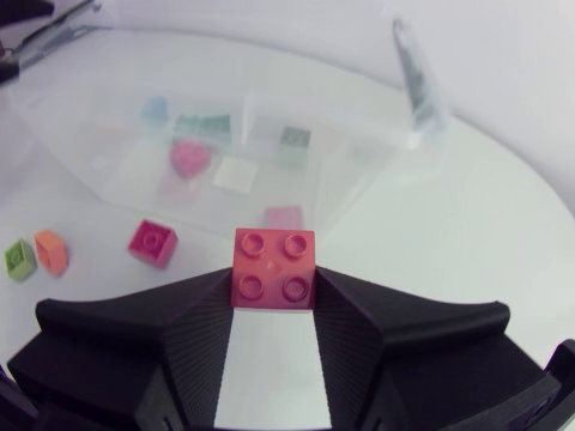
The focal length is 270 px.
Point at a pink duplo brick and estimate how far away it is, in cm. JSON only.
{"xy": [274, 268], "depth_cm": 9.6}
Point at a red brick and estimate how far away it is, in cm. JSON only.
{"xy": [153, 243], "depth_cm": 21.3}
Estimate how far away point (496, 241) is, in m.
0.26
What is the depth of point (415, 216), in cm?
27.2
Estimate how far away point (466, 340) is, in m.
0.04
